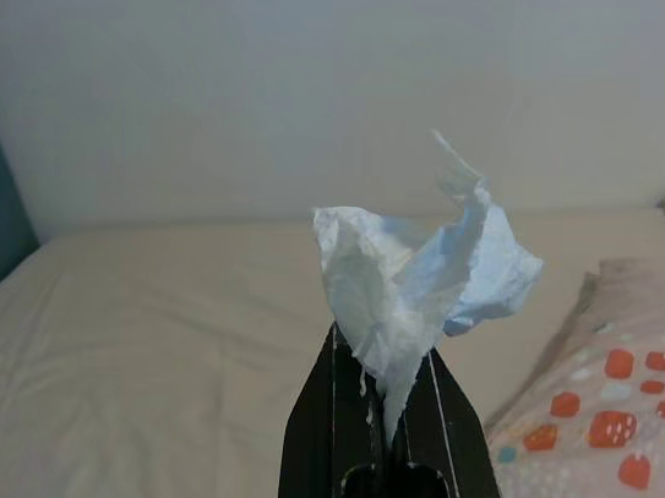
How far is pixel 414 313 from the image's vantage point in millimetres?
80

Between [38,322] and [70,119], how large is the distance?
0.35 metres

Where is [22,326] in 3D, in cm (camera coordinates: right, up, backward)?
(-45.0, -11.2, -73.2)

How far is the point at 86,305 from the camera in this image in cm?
77.6

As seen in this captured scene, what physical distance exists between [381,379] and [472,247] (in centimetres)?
2.6

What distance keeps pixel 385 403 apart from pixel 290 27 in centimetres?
82.4

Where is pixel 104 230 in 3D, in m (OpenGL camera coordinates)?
(-0.427, 0.035, -0.942)

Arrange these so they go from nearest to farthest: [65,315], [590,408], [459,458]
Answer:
[459,458]
[590,408]
[65,315]

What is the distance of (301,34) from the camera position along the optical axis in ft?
2.65

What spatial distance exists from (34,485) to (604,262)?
2.628ft

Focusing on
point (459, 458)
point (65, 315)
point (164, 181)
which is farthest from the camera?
point (164, 181)

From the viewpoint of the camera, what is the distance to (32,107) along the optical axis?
0.84 metres

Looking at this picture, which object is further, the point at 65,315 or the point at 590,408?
the point at 65,315

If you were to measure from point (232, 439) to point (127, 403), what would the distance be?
14.3 cm

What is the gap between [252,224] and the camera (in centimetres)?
96.7

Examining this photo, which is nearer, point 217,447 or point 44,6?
point 217,447

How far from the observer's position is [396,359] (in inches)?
3.10

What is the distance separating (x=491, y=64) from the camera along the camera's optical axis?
0.85 metres

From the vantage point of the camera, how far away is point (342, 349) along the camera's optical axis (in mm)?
84

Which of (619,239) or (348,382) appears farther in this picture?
(619,239)

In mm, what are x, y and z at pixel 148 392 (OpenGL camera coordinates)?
(-226, -177, -625)

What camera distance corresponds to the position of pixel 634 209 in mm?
1033

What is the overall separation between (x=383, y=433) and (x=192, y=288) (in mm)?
766
